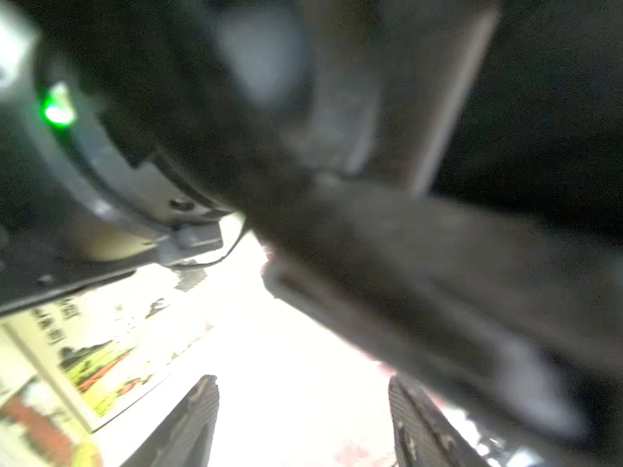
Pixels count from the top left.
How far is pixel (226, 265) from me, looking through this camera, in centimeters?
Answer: It's roughly 19.9 centimetres from the lens.
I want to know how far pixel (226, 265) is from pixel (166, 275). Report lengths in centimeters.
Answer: It comes to 4.2 centimetres.
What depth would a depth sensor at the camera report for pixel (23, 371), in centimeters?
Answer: That's 15.9 centimetres.
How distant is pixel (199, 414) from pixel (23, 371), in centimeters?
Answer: Just about 17.4 centimetres.
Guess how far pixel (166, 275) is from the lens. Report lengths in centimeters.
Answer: About 18.5 centimetres.
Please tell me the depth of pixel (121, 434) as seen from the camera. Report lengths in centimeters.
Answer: 17.5 centimetres.
